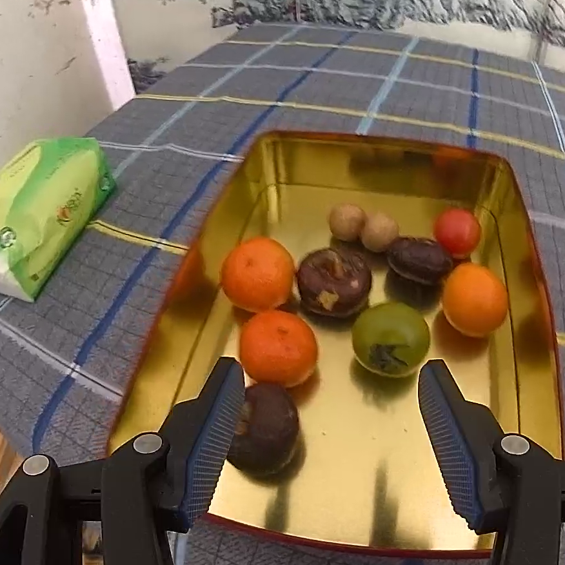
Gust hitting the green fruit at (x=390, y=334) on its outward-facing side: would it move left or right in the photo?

Left.

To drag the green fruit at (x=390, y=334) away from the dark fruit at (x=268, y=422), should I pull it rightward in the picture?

Yes.

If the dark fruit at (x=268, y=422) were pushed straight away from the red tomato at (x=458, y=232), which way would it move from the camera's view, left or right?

Left.

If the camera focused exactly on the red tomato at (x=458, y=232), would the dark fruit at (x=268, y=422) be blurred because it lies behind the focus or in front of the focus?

In front of the focus.

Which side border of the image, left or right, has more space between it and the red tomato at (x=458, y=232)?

Left.

